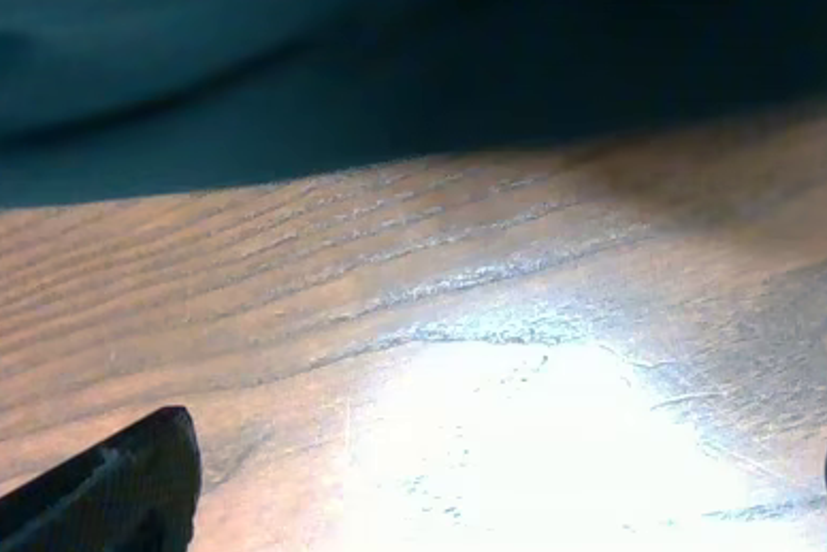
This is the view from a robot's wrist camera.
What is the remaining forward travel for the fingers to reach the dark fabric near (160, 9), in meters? 0.110
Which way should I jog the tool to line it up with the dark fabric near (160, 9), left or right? left
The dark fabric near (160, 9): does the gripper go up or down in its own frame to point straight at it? up
